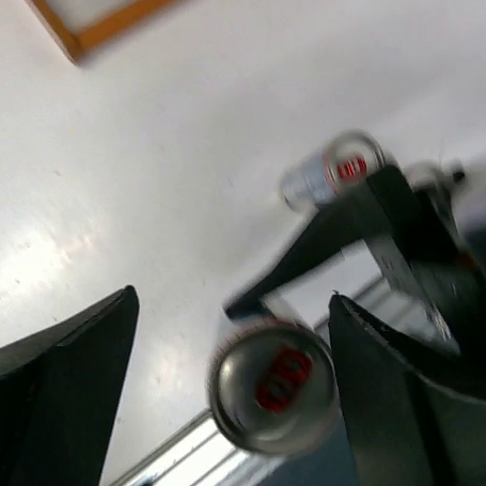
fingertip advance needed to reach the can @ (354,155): 19.0 centimetres
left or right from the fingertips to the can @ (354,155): right
